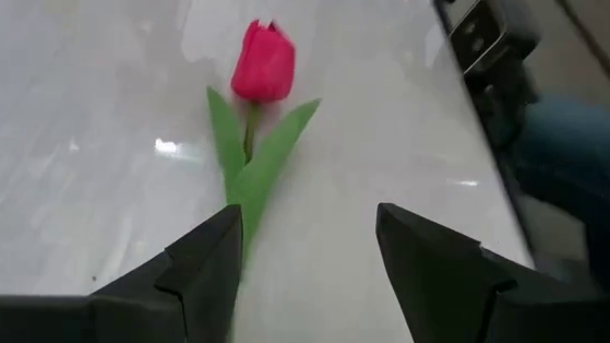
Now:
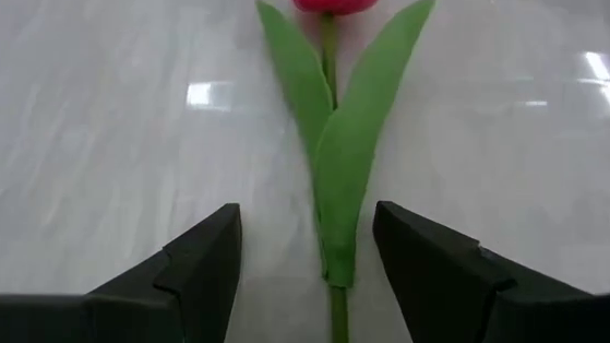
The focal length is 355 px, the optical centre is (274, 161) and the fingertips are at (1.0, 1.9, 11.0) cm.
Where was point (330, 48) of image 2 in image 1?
[252, 125]
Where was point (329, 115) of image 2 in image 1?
[241, 169]
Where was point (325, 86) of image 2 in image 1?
[240, 154]
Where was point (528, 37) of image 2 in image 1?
[385, 130]
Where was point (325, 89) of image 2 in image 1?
[242, 154]
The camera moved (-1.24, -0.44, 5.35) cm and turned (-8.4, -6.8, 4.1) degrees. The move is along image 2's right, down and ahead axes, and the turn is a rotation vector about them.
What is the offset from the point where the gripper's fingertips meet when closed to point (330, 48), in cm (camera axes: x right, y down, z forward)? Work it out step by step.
Match in image 1: (252, 125)
Lens distortion: small
Corrected for the turn = (252, 125) rotated by (8.4, 6.8, -4.1) degrees = (290, 71)
Parallax in x = 290 - 330 = -40 px
Pixels from centre = 290 - 274 = 16 px
Depth = (focal length * move right - pixels from centre * move ahead) / parallax = (355 * (-1.24) - 16 * 5.35) / (-40) = (-440.2 - 85.6) / (-40) = -525.8 / (-40) = 13.1 cm
Right of the camera = (x - centre x) * depth / focal length = (330 - 274) * 13.1 / 355 = 2.1 cm
Down from the camera = (y - centre y) * depth / focal length = (48 - 161) * 13.1 / 355 = -4.2 cm
Offset = (right, down, depth) - fingertips = (2.1, -4.2, 13.1) - (1.0, 1.9, 11.0) = (1.1, -6.1, 2.1) cm
Between the fingers? no
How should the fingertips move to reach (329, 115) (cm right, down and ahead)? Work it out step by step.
Match in image 1: (241, 169)
Lens distortion: small
Corrected for the turn = (241, 169) rotated by (8.4, 6.8, -4.1) degrees = (282, 118)
Parallax in x = 282 - 329 = -47 px
Pixels from centre = 282 - 274 = 8 px
Depth = (focal length * move right - pixels from centre * move ahead) / parallax = (355 * (-1.24) - 8 * 5.35) / (-47) = (-440.2 - 42.8) / (-47) = -483 / (-47) = 10.3 cm
Right of the camera = (x - centre x) * depth / focal length = (329 - 274) * 10.3 / 355 = 1.6 cm
Down from the camera = (y - centre y) * depth / focal length = (115 - 161) * 10.3 / 355 = -1.3 cm
Offset = (right, down, depth) - fingertips = (1.6, -1.3, 10.3) - (1.0, 1.9, 11.0) = (0.6, -3.2, -0.7) cm
Between the fingers? no
